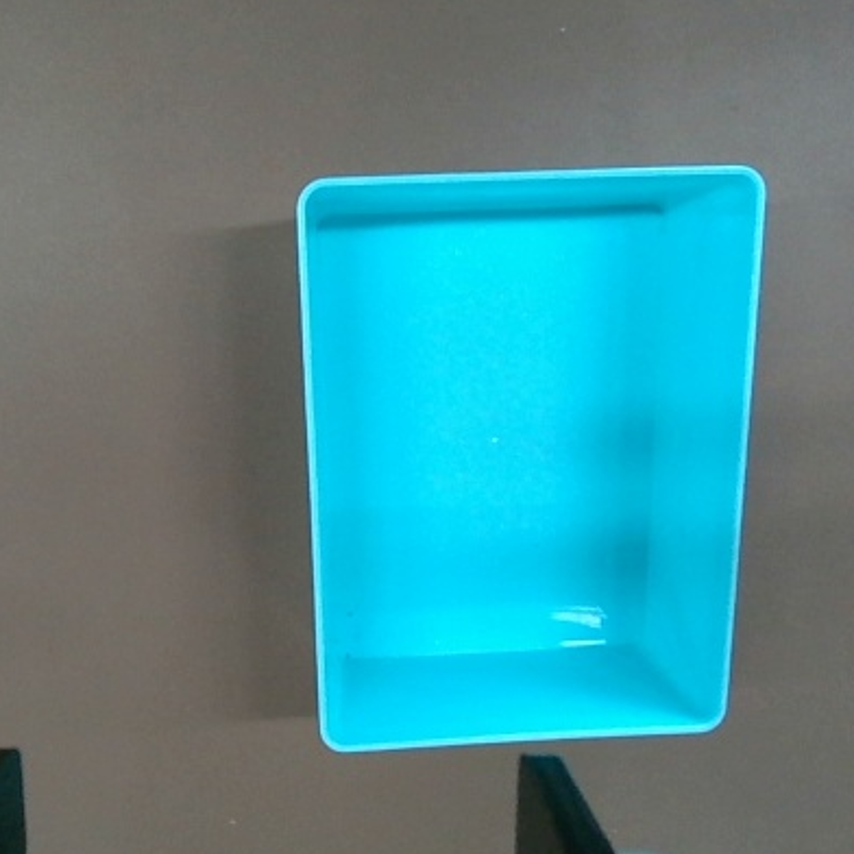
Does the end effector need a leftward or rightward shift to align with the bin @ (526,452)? right
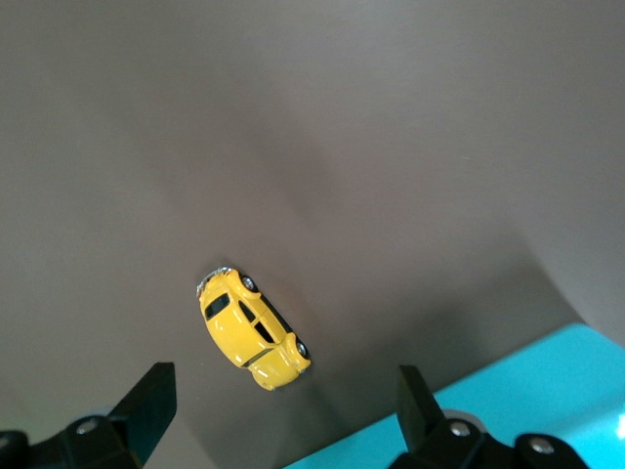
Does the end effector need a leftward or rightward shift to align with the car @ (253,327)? left
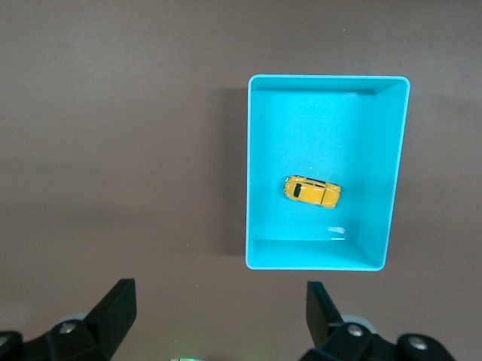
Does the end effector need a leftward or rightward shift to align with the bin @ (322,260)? right
